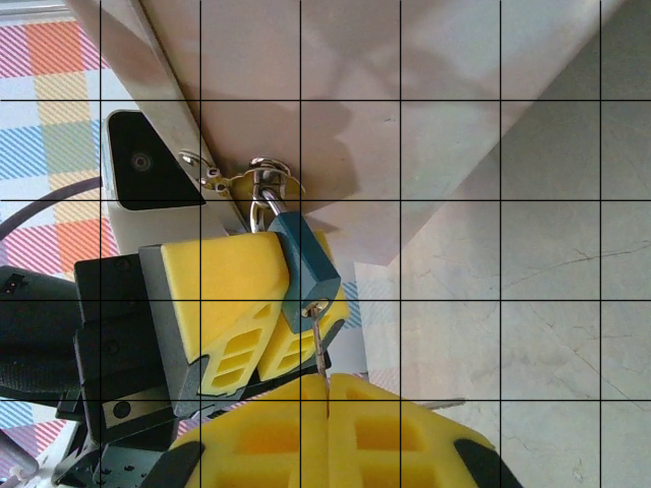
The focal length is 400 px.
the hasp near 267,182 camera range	11.7 centimeters
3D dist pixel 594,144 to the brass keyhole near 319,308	10.9 centimeters
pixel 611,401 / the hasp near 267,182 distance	14.2 centimeters
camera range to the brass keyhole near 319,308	10.9 centimeters
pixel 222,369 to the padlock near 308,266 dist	4.4 centimeters
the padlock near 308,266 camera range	9.9 centimeters
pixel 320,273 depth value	9.8 centimeters
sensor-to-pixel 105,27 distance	7.0 centimeters
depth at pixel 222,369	11.6 centimeters
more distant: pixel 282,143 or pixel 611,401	pixel 611,401
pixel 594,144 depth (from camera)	13.4 centimeters
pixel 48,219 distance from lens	69.7 centimeters
